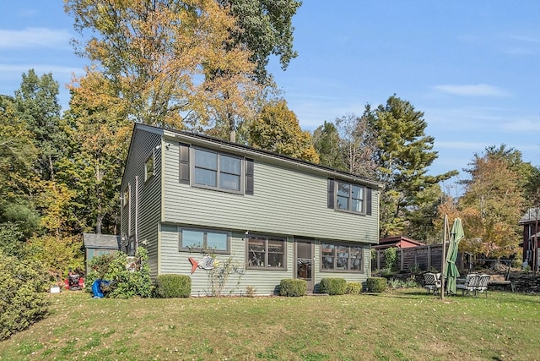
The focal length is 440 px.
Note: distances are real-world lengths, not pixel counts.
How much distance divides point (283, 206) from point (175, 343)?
393 inches

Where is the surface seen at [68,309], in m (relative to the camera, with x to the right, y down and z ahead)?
(-5.50, 3.51, 12.16)

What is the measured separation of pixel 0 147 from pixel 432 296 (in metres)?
22.4

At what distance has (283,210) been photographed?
60.2ft

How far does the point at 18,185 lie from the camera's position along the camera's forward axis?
100 ft

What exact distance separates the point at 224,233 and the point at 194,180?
232 cm

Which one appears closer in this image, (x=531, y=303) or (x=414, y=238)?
(x=531, y=303)

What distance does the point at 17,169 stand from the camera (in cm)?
2911

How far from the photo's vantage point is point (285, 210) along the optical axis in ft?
60.4

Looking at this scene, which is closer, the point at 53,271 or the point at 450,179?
the point at 53,271

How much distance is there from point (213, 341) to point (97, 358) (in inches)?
87.0

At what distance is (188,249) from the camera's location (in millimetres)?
15430

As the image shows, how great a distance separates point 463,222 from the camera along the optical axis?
26.1 meters

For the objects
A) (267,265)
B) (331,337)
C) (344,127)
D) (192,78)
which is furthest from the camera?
(344,127)

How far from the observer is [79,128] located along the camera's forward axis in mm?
31875

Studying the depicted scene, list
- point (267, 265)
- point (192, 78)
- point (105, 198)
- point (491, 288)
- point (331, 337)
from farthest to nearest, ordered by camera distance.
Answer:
point (105, 198), point (192, 78), point (491, 288), point (267, 265), point (331, 337)

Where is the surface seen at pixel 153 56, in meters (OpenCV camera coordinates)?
(-6.40, -6.84, 24.52)

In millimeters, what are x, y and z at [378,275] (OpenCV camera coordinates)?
(6863, 5982, 28141)

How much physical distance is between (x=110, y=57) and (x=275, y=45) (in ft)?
45.3

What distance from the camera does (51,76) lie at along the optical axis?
3497 cm

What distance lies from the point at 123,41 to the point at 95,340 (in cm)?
1983

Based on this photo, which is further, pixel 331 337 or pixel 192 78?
pixel 192 78

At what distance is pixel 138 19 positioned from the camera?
80.7 ft
